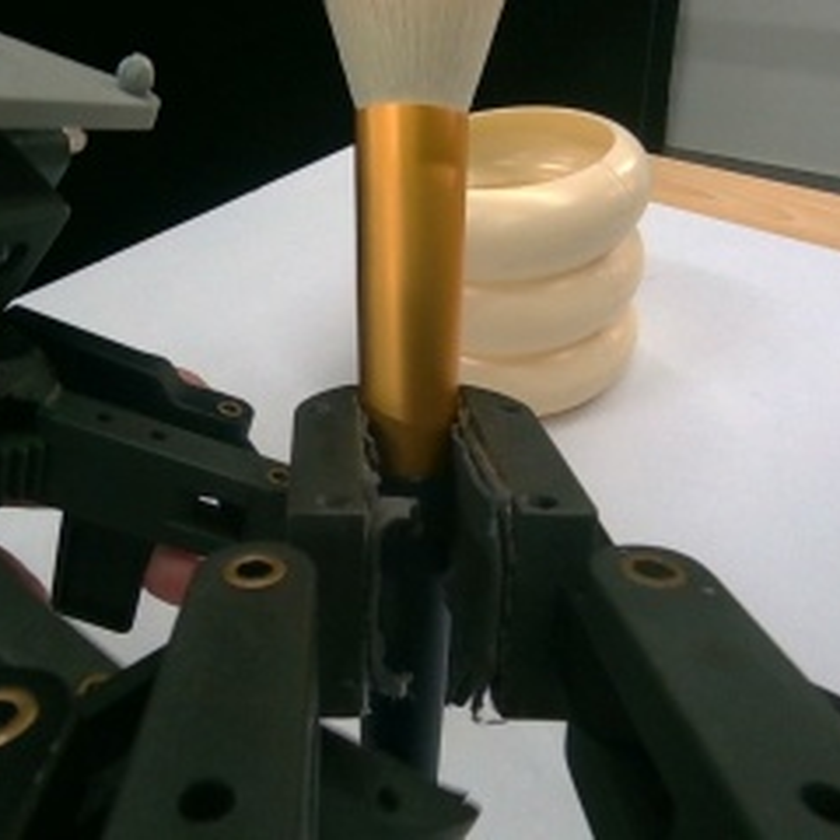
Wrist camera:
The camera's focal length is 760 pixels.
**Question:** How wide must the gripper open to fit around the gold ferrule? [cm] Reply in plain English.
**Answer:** It measures about 1.2 centimetres.

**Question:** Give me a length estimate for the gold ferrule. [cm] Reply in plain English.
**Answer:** That's around 4.3 centimetres.

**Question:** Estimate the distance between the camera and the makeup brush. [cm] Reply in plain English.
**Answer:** Looks like 8.2 centimetres.

